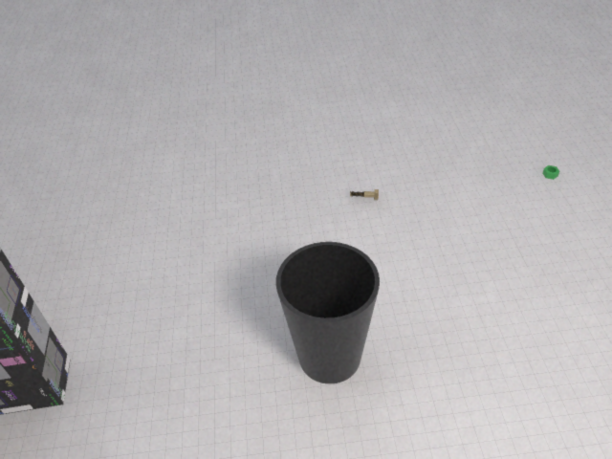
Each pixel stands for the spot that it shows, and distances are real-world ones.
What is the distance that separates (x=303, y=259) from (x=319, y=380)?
91mm

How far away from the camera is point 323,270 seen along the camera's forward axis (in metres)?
0.404

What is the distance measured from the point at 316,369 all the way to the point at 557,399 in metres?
0.169

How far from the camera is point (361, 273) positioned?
389 mm

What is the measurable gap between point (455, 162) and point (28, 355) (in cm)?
42.2

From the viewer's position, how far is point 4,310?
34.4 centimetres

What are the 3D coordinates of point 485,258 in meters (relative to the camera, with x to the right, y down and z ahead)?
(0.154, 0.025, 0.493)

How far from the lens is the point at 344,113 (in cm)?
65.4

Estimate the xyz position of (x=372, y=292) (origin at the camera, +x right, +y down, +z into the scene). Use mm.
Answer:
(43, 41, 373)

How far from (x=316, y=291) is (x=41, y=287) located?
0.247 m

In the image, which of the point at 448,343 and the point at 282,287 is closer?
the point at 282,287

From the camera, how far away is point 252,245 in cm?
51.6

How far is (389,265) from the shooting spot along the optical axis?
1.616 ft

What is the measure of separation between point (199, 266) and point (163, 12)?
517 millimetres

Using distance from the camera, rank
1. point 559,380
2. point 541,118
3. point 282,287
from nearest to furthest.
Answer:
point 282,287 < point 559,380 < point 541,118

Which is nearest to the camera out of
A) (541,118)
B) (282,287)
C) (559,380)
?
(282,287)

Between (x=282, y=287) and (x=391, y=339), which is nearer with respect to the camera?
(x=282, y=287)

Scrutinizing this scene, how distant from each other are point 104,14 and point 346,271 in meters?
0.668

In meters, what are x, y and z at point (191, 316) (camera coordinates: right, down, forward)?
(-0.092, 0.070, 0.465)

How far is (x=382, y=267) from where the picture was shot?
0.491 metres

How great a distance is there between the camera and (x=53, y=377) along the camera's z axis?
0.402m

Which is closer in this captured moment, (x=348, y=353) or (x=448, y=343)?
(x=348, y=353)

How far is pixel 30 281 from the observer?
1.635 ft
